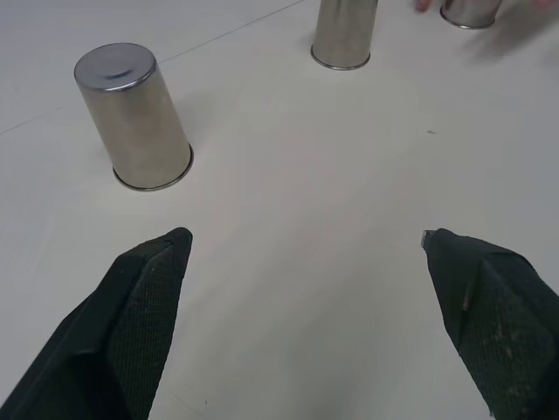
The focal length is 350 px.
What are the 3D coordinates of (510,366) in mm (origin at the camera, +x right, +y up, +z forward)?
(43, -29, 64)

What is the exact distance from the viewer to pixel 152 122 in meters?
0.221

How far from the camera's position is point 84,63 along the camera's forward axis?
0.204 meters

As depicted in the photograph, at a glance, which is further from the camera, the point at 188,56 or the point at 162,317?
the point at 188,56

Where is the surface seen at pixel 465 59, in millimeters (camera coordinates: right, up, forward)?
(185, 152, 339)

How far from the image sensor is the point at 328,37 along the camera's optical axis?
305 mm

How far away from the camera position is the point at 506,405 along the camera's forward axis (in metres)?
0.065

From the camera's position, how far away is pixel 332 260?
0.204 m

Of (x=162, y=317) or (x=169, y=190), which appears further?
(x=169, y=190)

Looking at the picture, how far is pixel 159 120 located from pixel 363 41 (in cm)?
20.6

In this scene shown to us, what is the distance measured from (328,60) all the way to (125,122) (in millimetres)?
201

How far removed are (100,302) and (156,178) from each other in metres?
0.200

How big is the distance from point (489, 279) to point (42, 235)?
0.263 m

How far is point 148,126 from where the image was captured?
22.1 centimetres

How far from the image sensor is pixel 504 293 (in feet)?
0.213

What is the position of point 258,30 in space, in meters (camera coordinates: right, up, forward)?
(-0.023, 0.195, 0.368)

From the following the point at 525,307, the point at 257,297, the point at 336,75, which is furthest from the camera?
the point at 336,75

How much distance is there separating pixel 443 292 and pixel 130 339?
0.245 feet

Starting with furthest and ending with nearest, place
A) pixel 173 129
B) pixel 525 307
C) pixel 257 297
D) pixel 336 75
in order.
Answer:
pixel 336 75 → pixel 173 129 → pixel 257 297 → pixel 525 307

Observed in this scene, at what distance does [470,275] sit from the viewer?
76 mm

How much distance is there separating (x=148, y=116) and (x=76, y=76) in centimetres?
4.5

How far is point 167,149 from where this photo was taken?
24.1 centimetres

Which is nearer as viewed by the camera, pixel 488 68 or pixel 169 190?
pixel 169 190
